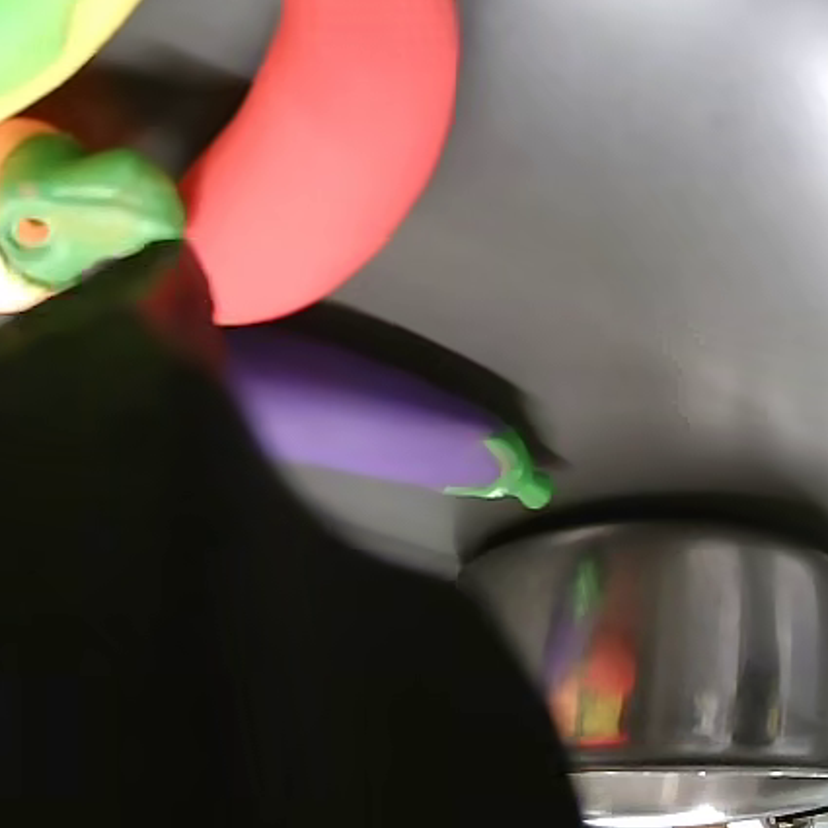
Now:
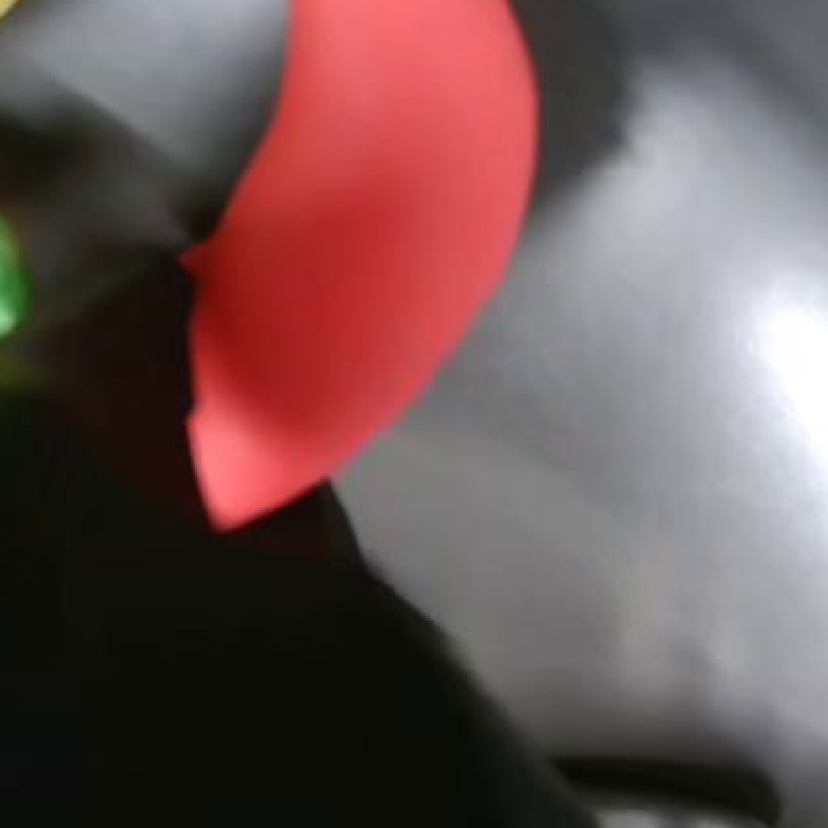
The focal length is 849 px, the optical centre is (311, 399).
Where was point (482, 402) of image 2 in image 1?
[534, 156]
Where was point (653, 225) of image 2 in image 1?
[632, 28]
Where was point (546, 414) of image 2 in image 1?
[581, 161]
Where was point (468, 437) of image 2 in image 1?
[528, 181]
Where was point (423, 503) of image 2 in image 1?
[504, 233]
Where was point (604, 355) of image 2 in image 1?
[615, 118]
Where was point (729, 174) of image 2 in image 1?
out of view
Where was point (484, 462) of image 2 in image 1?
[543, 199]
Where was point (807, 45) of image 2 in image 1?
out of view
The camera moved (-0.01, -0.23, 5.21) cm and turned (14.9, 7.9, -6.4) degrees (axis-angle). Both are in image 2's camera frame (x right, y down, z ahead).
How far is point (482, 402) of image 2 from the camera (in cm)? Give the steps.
In image 1: (534, 156)
Lens distortion: too large to triangulate
Estimated depth ≈ 12.7 cm
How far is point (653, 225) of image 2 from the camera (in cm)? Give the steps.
In image 1: (632, 28)
Lens distortion: too large to triangulate
Estimated depth ≈ 10.2 cm
